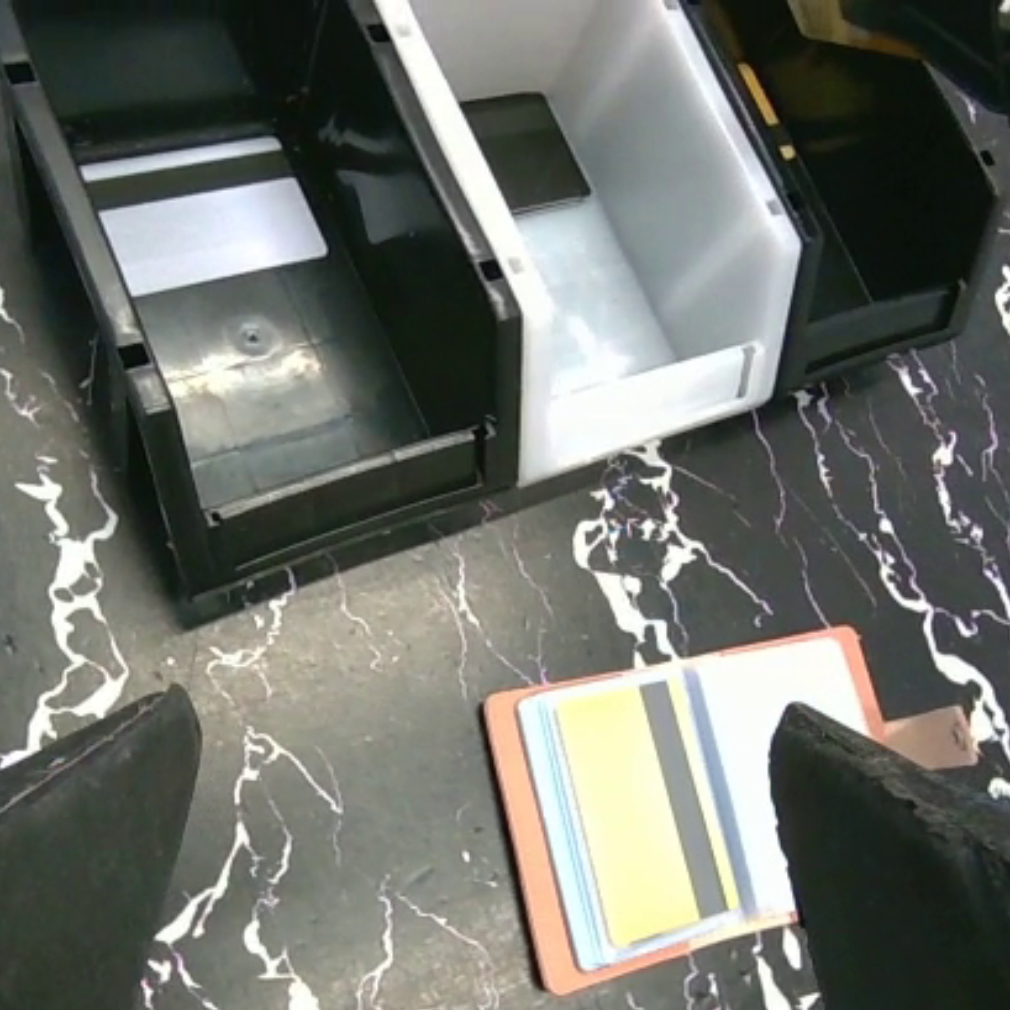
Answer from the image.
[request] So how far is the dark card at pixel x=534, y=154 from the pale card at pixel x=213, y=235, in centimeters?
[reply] 14.5 centimeters
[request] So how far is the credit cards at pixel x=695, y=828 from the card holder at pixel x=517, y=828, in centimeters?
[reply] 6.7 centimeters
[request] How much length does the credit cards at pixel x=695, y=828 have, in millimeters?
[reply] 87 millimeters
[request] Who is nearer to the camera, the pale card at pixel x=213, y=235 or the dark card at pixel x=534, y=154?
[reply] The pale card
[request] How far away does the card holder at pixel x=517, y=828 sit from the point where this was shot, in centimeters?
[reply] 33.2 centimeters
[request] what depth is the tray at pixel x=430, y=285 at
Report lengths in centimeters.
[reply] 32.6 centimeters
